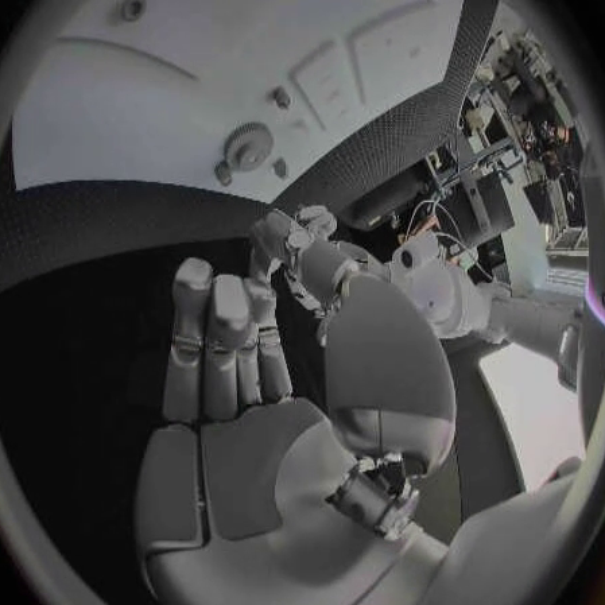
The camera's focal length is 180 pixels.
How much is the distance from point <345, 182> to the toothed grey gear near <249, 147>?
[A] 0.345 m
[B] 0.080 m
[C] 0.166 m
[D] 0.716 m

[A] 0.345 m

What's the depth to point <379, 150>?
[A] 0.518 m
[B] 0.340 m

[B] 0.340 m

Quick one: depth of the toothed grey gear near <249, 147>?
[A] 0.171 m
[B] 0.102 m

[A] 0.171 m

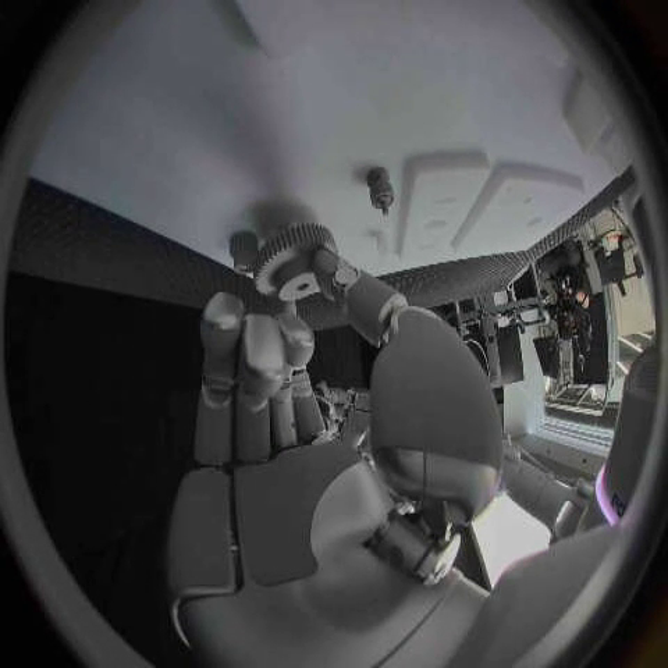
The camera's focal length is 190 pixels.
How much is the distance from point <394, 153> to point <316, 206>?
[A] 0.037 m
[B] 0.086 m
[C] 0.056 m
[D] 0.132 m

[C] 0.056 m

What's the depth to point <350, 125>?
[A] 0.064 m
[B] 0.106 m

[A] 0.064 m

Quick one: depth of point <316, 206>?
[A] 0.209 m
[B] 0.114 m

[B] 0.114 m

